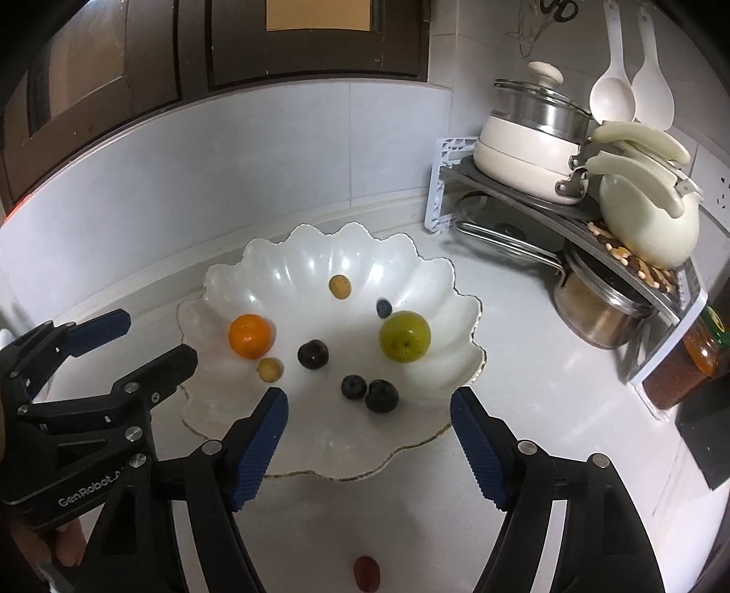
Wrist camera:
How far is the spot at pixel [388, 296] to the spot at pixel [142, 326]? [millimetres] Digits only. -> 341
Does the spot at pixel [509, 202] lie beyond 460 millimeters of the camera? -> nope
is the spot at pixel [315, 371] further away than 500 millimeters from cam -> nope
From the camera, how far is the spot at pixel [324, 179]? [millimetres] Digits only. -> 360
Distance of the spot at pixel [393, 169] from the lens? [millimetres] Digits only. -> 401
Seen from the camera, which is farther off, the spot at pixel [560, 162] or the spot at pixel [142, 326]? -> spot at pixel [142, 326]
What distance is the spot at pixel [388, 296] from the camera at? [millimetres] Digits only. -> 319
